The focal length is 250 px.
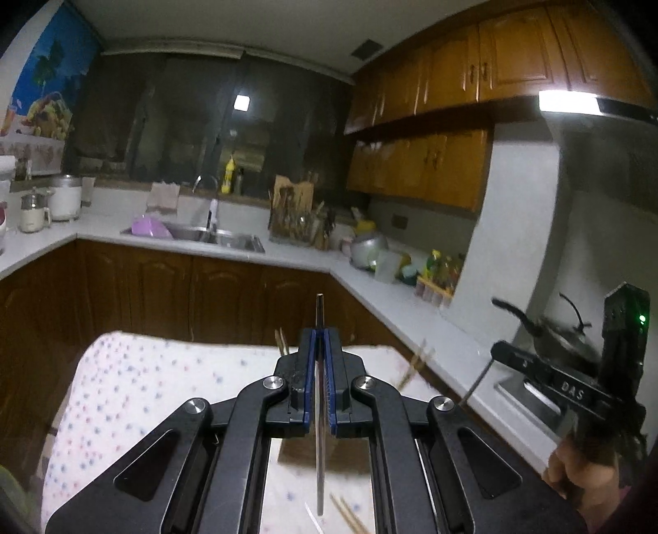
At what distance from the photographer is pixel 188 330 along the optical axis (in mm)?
1232

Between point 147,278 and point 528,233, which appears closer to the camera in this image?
point 528,233

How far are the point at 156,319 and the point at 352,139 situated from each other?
6.089ft

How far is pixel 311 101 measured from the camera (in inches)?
67.43

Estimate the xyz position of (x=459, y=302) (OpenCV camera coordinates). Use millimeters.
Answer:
(584, 135, 914)

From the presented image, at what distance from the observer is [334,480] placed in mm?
291

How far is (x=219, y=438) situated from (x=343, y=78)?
230.8 centimetres

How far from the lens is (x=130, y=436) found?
0.805 ft

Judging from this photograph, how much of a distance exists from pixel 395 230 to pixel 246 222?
1048mm

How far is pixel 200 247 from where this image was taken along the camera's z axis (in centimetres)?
115.3

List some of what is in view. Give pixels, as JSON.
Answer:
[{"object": "thin metal utensil handle", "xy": [320, 452]}]

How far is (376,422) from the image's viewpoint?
0.202ft

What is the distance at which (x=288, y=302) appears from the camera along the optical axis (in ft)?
4.493

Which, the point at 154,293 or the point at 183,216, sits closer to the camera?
the point at 154,293

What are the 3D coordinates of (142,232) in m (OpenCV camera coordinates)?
(-0.939, -0.200, 1.125)

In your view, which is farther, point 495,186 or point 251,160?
point 251,160

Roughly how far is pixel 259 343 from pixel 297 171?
127.4cm

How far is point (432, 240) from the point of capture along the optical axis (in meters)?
1.398
